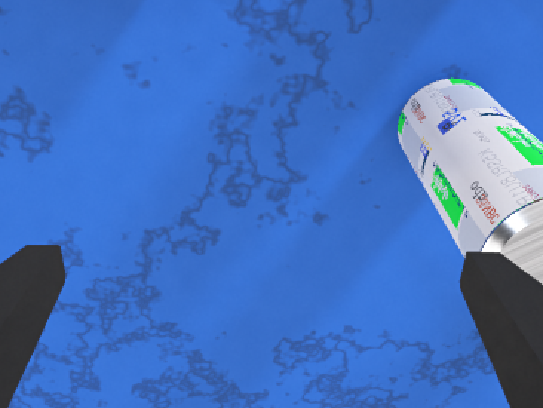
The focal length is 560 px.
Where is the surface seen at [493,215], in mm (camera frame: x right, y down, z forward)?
(80, 4, 205)

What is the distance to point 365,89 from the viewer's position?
30.8 centimetres

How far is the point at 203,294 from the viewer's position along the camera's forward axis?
0.377 meters

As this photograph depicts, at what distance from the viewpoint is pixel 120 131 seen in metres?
0.314

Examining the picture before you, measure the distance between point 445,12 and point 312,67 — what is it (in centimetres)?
7.3

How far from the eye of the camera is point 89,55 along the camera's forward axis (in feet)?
0.956

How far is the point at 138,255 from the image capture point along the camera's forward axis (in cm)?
35.8

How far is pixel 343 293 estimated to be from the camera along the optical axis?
38.1 cm

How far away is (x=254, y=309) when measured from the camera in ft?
1.265

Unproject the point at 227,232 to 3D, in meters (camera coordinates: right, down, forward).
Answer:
(-0.028, 0.018, 0.352)

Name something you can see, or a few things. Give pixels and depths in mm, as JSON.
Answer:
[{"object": "can", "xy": [508, 190], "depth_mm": 207}]

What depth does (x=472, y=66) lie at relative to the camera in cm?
30.4
